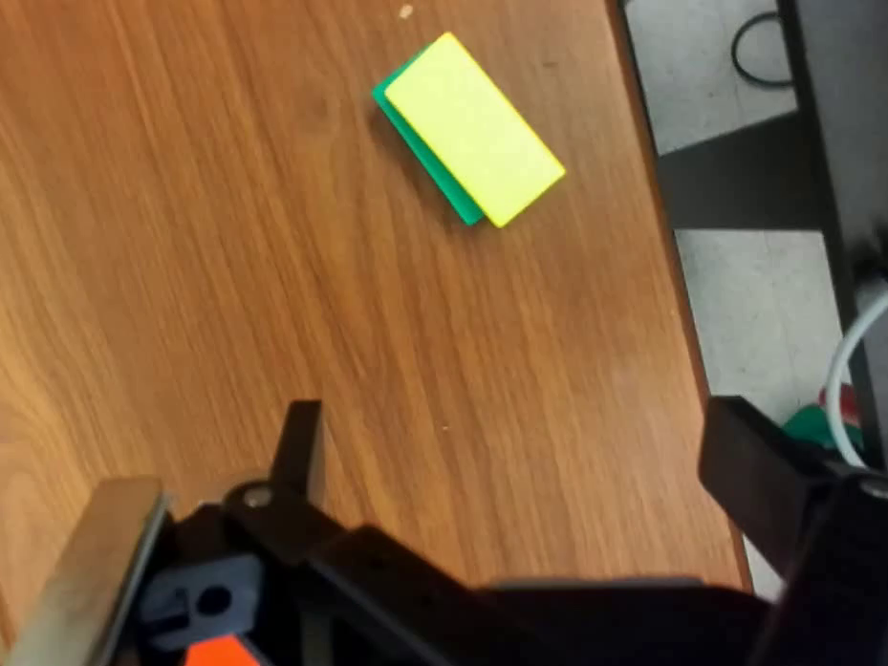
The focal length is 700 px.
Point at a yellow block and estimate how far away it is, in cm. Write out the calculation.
Position in the image: (475, 128)
Edges: (415, 60), (533, 200)
Size in the image = √((533 - 415)² + (200 - 60)²) = 183 px
True size ≈ 6.0 cm
Depth = focal length · true size / size in the image = 700 · 6.0 / 183 = 23.0 cm
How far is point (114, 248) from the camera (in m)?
0.299
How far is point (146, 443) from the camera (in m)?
0.312
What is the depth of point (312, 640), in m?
0.095
